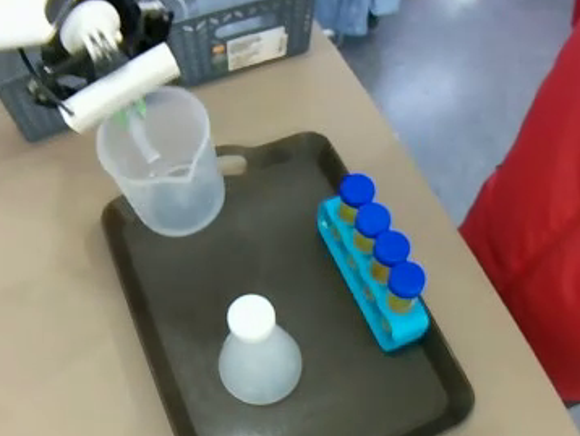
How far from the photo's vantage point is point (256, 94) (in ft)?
2.609

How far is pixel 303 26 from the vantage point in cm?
79.0

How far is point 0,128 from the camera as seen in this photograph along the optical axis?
77.8 centimetres

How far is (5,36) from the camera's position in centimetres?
31.5

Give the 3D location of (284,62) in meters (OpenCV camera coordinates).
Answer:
(-0.010, -0.224, 0.830)

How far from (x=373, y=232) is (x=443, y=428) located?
202 mm

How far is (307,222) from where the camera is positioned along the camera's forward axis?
68.1cm

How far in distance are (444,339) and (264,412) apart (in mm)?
196

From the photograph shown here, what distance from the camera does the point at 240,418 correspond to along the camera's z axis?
561mm

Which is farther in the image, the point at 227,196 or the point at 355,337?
the point at 227,196

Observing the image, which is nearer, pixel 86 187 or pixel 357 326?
pixel 357 326

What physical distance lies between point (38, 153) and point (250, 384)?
1.473 feet

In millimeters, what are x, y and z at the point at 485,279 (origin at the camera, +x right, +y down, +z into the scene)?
(221, 67, 641)

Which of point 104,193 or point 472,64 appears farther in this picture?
point 472,64

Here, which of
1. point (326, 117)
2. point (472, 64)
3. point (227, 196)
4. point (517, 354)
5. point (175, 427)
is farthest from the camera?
point (472, 64)

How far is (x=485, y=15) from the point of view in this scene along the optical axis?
92.19 inches

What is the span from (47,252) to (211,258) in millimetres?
204

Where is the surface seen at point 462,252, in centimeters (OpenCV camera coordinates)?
(19.9, 3.7, 66.0)

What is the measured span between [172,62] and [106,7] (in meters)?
0.061

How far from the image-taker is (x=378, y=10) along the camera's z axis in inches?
76.55

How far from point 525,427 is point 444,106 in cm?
164.5

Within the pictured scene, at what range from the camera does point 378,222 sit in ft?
1.804

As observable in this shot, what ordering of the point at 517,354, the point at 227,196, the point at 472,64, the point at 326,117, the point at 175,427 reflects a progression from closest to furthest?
the point at 175,427
the point at 517,354
the point at 227,196
the point at 326,117
the point at 472,64
